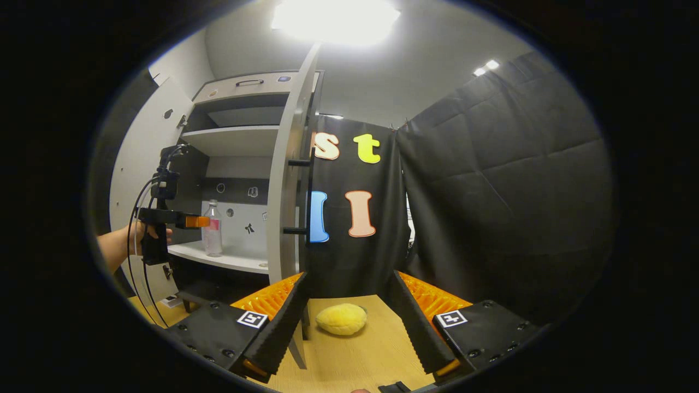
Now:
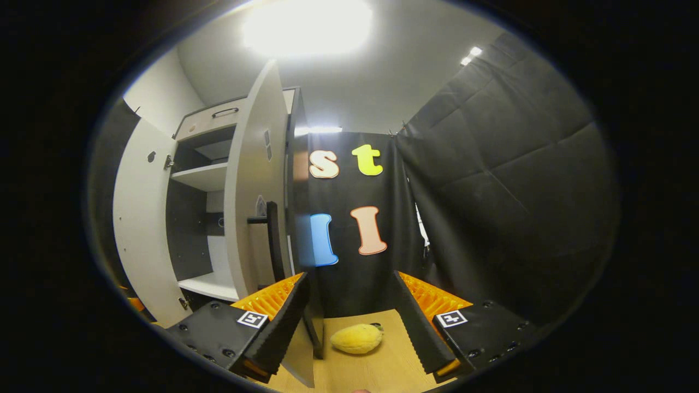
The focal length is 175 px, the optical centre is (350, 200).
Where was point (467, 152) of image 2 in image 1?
[462, 152]
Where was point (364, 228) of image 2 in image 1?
[356, 211]
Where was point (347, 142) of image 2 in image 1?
[350, 129]
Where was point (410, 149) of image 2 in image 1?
[409, 144]
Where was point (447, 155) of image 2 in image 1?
[444, 153]
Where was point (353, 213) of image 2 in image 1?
[347, 195]
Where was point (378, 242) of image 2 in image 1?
[368, 226]
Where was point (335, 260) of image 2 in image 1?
[326, 238]
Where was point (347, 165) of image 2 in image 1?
[347, 150]
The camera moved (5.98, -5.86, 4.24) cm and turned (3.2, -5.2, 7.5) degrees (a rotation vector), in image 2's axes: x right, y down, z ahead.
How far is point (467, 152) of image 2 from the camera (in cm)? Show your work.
Match in image 1: (462, 152)
Lens distortion: too large to triangulate
Depth by eye ~ 62.4 cm
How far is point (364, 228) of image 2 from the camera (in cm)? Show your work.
Match in image 1: (356, 211)
Lens distortion: small
Corrected for the turn = (356, 211) rotated by (-3.2, 5.2, -7.5) degrees = (374, 219)
Parallax in x = 374 - 364 = 10 px
Pixels from centre = 374 - 350 = 24 px
Depth = (focal length * move right - pixels from centre * move ahead) / parallax = (175 * 5.98 - 24 * 4.24) / 10 = (1046.5 - 101.76) / 10 = 944.74 / 10 = 94.5 cm
